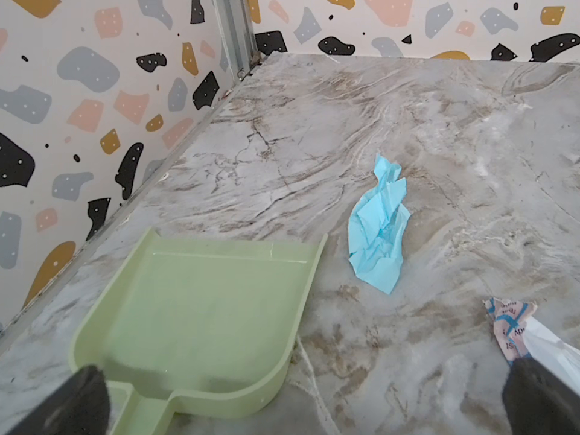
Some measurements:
<question>Tell me the width of the blue scrap at (379,228) in the real world.
Options: 2.2 centimetres | 3.8 centimetres</question>
<answer>3.8 centimetres</answer>
<question>What would a ruler say the blue scrap at (379,228) is, lengthwise?
Options: 3.7 centimetres | 8.1 centimetres</question>
<answer>8.1 centimetres</answer>
<question>Which is farther out, the white printed scrap at (567,359) or the pale green dustpan?
Options: the white printed scrap | the pale green dustpan</question>
<answer>the pale green dustpan</answer>
<question>how far away is the pale green dustpan at (197,315) from the blue scrap at (379,228)
Options: 12.2 centimetres | 6.1 centimetres</question>
<answer>12.2 centimetres</answer>
<question>For this image, determine the depth of the blue scrap at (379,228).
Options: 25.9 centimetres | 14.7 centimetres | 8.3 centimetres</question>
<answer>25.9 centimetres</answer>
